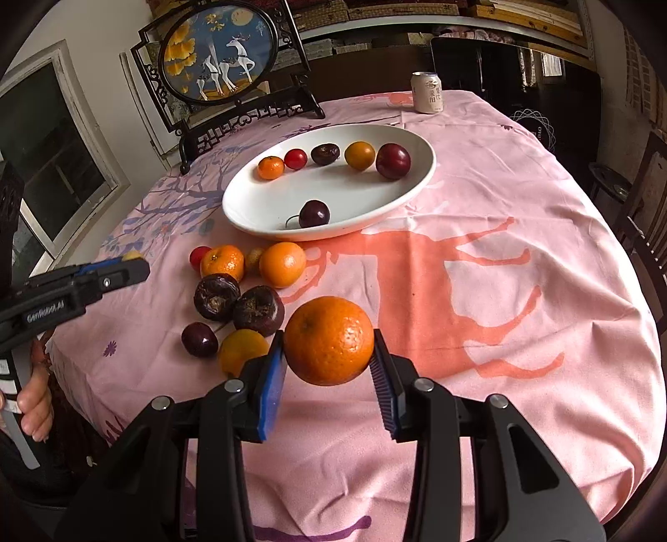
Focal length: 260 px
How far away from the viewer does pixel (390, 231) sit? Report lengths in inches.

9.0 in.

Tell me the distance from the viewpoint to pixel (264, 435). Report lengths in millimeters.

63 mm.

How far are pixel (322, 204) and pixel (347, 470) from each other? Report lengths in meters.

0.209 m.

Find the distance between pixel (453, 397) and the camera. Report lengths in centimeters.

6.7 cm.

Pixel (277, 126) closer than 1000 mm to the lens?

Yes.

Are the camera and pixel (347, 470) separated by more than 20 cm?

No.

